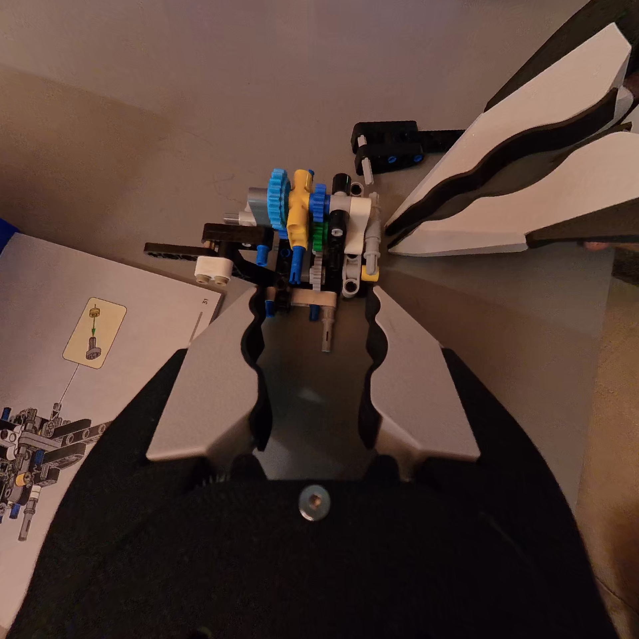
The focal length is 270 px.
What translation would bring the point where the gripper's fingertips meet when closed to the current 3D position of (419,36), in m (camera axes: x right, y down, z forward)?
(0.072, -0.188, 0.039)

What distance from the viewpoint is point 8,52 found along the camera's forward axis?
188 mm

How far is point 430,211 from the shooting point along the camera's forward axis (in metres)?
0.14

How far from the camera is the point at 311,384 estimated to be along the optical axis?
14.3 centimetres

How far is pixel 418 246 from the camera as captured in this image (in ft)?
0.46

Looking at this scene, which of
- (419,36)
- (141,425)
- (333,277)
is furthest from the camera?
(419,36)

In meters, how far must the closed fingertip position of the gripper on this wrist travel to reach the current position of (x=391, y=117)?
0.13

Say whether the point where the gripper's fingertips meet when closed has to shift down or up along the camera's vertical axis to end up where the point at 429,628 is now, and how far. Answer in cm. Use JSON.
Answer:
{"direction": "down", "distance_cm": 5.7}

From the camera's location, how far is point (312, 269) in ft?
0.42

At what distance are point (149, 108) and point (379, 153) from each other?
0.16 metres

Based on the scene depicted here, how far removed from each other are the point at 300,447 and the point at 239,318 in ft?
0.25

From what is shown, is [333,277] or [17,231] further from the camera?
[17,231]

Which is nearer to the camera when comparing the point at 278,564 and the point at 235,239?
the point at 278,564

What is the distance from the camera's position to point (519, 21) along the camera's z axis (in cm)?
19.4

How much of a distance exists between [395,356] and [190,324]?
11.2 cm

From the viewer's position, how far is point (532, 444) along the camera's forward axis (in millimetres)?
64

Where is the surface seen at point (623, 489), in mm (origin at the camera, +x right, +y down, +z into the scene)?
(151, 84, 133)

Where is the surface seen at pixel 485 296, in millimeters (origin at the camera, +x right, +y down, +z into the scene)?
(95, -13, 153)

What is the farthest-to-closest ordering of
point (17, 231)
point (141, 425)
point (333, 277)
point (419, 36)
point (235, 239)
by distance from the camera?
point (419, 36) → point (17, 231) → point (333, 277) → point (235, 239) → point (141, 425)

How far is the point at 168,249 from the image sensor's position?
0.383 ft

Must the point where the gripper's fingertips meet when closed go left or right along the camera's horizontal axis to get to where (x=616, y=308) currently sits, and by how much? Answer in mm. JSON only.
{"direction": "right", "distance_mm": 168}

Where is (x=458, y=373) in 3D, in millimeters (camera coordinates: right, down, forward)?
(43, 17, 84)

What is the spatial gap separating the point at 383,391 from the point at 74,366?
6.34 inches

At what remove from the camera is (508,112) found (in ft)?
0.37

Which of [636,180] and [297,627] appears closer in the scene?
[297,627]

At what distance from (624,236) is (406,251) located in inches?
3.09

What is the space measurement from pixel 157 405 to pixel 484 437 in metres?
0.09
